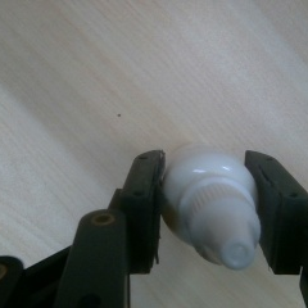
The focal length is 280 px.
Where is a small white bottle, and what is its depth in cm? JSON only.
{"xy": [207, 193], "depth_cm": 7.7}
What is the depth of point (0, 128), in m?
0.134
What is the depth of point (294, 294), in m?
0.147
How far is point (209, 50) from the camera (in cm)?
13.3
